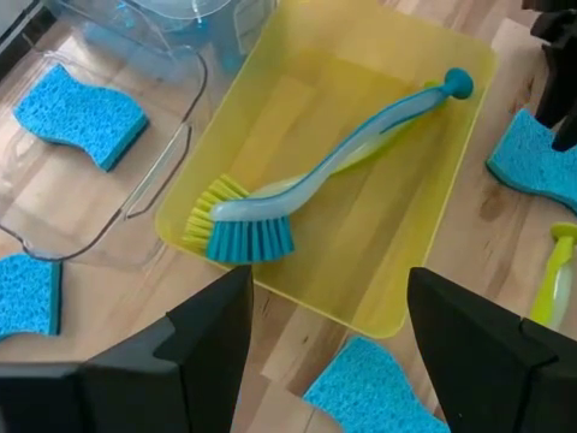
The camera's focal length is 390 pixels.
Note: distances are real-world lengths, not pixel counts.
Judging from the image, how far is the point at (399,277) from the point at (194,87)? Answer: 10.6 inches
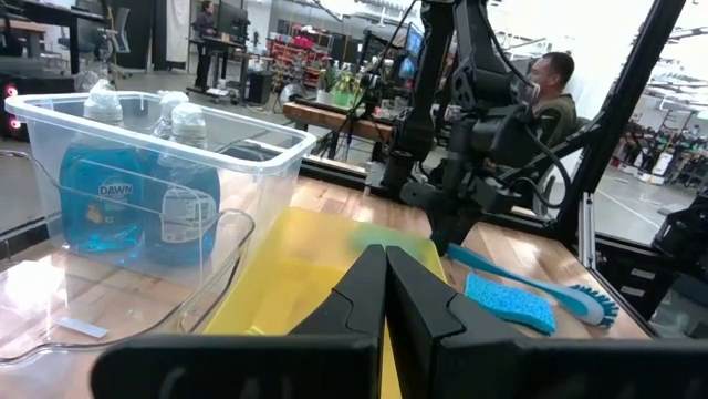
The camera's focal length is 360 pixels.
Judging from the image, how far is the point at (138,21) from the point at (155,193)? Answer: 188.5 inches
